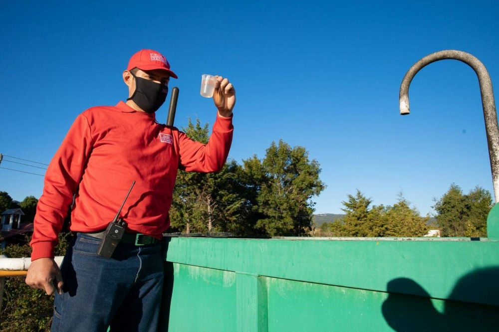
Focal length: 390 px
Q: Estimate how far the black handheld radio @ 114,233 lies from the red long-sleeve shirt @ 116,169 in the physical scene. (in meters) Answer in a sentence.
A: They're about 0.22 meters apart.
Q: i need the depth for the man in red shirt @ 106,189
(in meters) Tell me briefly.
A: Around 1.31 meters.
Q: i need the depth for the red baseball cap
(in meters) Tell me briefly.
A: About 1.52 meters from the camera.
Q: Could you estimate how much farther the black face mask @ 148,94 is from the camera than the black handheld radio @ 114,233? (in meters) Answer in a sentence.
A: I'd say 0.29 meters.
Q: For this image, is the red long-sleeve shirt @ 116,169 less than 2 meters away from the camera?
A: Yes
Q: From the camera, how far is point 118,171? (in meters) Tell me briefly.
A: 1.33 meters, roughly.
